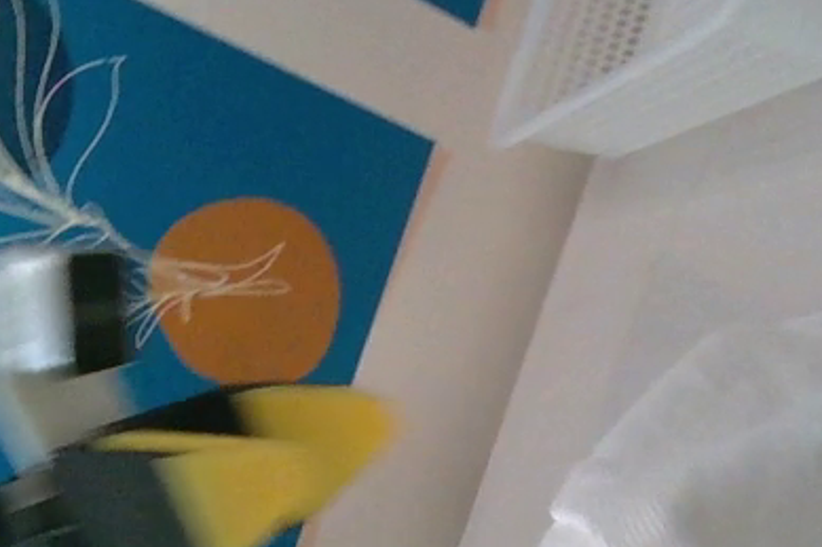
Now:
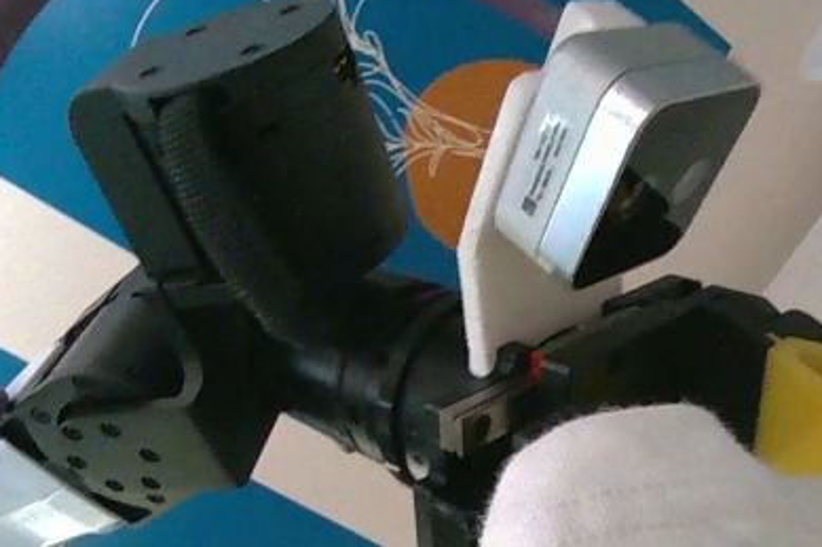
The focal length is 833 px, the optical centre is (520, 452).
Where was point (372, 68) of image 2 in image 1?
[99, 238]
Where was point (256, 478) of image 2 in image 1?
out of view
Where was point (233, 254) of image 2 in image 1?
moved
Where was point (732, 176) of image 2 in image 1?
[475, 251]
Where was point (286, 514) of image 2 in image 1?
out of view
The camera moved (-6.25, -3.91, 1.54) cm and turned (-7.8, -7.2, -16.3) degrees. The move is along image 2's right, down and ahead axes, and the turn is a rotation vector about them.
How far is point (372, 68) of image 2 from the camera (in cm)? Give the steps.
In image 1: (99, 238)
Lens distortion: small
With the camera's turn undone = (99, 238) rotated by (7.8, 7.2, 16.3) degrees = (295, 30)
Disparity in x = 295 − 372 = -77 px
Pixels from centre = 295 − 520 = -225 px
Depth = (focal length × move right − pixels from centre × move ahead) / disparity = (833 × (-6.25) − (-225) × 1.54) / (-77) = (-5206.25 − (-346.5)) / (-77) = -4859.75 / (-77) = 63.1 cm
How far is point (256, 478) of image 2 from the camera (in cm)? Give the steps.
In image 1: out of view, so can't triangulate
Estimated depth ≈ 73.3 cm
